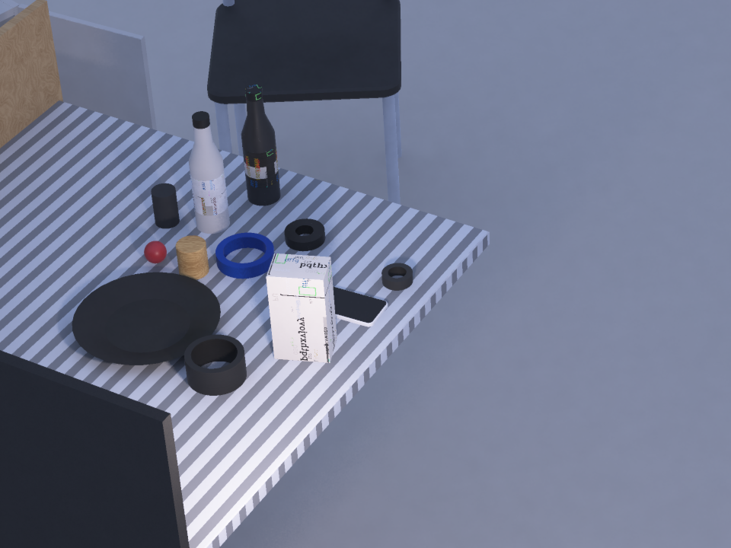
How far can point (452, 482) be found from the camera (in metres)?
4.666

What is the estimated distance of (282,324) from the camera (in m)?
3.648

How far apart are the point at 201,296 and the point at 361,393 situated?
1146 millimetres

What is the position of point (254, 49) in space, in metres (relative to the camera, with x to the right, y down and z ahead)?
(-0.256, -0.519, 5.186)

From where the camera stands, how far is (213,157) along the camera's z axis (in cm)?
389.8

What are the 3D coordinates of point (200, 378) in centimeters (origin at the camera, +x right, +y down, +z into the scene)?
(-26.6, 16.9, 361.5)

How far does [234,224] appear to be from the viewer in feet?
13.132

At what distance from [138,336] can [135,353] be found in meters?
0.046

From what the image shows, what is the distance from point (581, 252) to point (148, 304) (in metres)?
1.691

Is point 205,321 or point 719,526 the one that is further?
point 719,526

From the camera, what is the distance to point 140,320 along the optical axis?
12.435 feet

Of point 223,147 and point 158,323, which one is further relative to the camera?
point 223,147

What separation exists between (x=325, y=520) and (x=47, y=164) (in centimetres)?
96.6

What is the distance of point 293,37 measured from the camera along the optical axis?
17.126 feet

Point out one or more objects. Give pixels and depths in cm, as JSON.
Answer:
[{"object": "plate", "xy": [145, 318], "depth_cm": 379.4}]

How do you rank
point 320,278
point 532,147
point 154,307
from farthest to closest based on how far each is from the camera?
point 532,147
point 154,307
point 320,278

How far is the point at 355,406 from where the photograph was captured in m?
4.872

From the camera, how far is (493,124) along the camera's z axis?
571.3 cm
